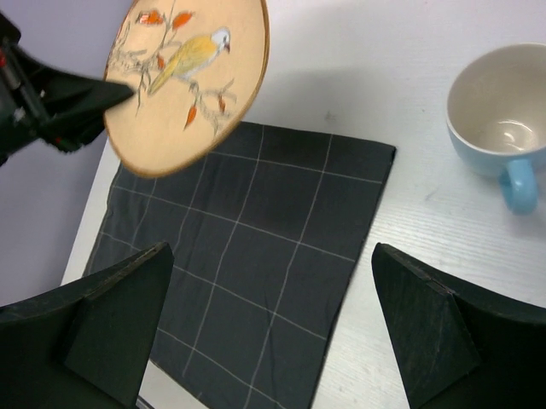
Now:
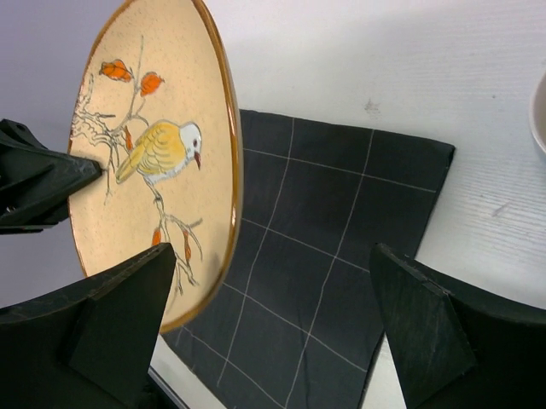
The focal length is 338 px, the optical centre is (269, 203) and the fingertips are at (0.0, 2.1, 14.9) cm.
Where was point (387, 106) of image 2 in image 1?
[343, 117]
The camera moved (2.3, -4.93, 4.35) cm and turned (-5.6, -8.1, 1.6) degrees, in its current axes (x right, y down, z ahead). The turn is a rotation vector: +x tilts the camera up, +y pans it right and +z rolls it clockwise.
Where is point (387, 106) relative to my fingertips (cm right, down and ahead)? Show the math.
Same point in image 1: (343, 117)
Lens distortion: small
Without the rotation = (343, 117) rotated by (5.6, 8.1, -1.6) degrees = (395, 73)
Parallax in y = 73 - 106 = -33 px
Pixels from centre = 73 - 203 = -130 px
Depth = (focal length * move down - pixels from centre * move ahead) / parallax = (338 * (-4.93) - (-130) * 4.35) / (-33) = (-1666.34 - (-565.5)) / (-33) = -1100.84 / (-33) = 33.4 cm
Right of the camera = (x - centre x) * depth / focal length = (387 - 269) * 33.4 / 338 = 11.7 cm
Down from the camera = (y - centre y) * depth / focal length = (106 - 203) * 33.4 / 338 = -9.6 cm
From the fingertips = (right, down, depth) - fingertips = (11.7, -9.6, 33.4) - (0.0, 2.1, 14.9) = (11.7, -11.7, 18.5) cm
Between the fingers? no
